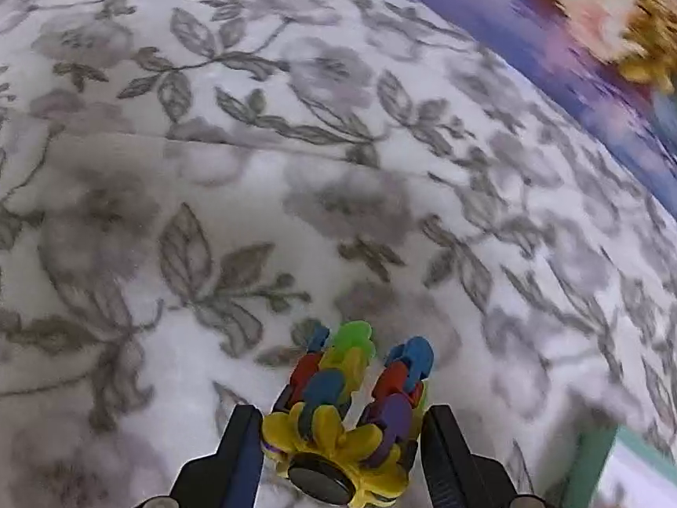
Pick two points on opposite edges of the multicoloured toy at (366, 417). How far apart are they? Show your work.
Actual size ≈ 3.5 cm
Edges: (280, 395), (420, 431)
Size in pixels = √((420 - 280)² + (431 - 395)²) = 145 px
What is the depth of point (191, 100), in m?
0.256
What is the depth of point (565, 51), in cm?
34.8
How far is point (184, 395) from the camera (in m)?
0.199
